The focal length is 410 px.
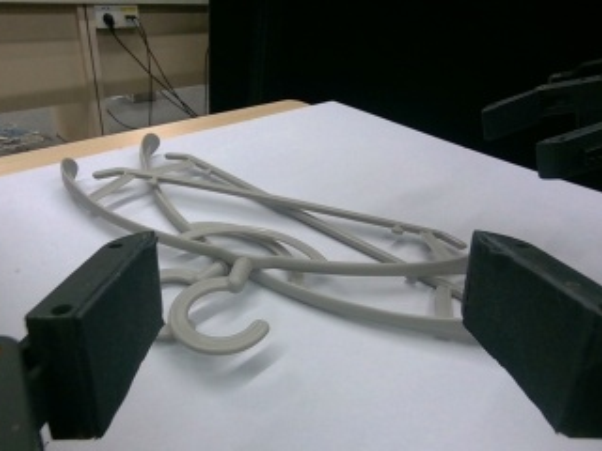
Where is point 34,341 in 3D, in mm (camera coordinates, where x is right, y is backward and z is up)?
(-43, -63, -19)

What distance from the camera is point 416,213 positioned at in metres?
0.421

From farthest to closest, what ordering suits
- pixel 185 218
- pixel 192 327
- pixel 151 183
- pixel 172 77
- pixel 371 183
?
pixel 172 77 > pixel 371 183 > pixel 151 183 > pixel 185 218 > pixel 192 327

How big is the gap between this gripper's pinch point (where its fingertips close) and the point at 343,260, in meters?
0.231

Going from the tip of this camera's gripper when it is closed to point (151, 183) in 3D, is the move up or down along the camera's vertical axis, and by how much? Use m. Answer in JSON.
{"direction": "up", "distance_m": 0.049}

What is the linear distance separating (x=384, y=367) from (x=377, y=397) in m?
0.023

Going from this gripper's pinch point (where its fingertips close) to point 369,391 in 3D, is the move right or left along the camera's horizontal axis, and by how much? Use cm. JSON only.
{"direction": "right", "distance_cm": 3.6}

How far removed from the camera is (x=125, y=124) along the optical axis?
6.767ft

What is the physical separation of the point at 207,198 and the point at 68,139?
185.0 cm

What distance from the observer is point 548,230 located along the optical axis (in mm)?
423

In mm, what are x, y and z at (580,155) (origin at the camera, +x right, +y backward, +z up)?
(153, -230, 39)

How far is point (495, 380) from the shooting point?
25.8cm

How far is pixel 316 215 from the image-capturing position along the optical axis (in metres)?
0.401

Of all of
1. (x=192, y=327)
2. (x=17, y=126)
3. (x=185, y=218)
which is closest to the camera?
(x=192, y=327)

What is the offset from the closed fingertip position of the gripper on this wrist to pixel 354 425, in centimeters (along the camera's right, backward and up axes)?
(2.5, -10.7, -10.1)

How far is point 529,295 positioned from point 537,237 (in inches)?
14.84

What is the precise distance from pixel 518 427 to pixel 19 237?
372mm

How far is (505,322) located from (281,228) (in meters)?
0.291

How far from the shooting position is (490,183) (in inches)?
19.94

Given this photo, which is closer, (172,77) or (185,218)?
(185,218)

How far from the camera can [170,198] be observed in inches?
15.45

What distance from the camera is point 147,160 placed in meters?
0.433

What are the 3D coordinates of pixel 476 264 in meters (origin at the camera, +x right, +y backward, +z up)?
(0.040, -0.096, -0.009)

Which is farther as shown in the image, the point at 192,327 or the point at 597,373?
the point at 192,327

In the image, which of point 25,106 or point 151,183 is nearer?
point 151,183

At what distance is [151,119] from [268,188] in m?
1.766

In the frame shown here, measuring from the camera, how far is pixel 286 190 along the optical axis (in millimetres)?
431
